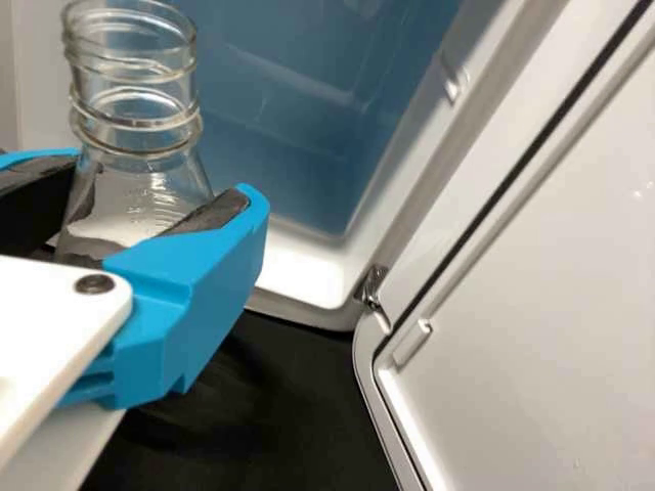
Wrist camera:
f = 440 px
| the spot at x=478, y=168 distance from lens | 9 inches |
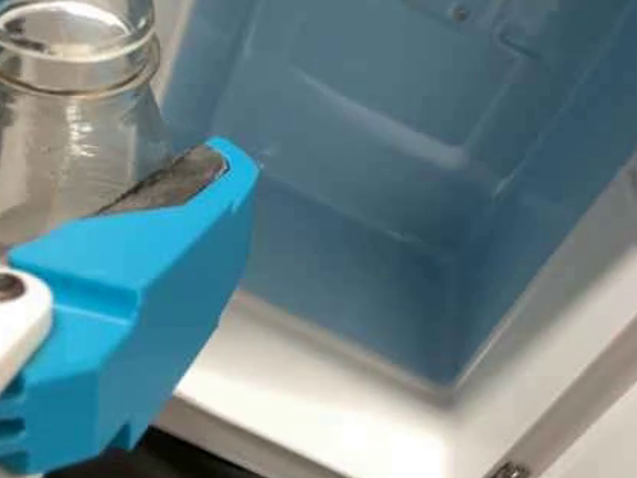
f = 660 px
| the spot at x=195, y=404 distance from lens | 12 inches |
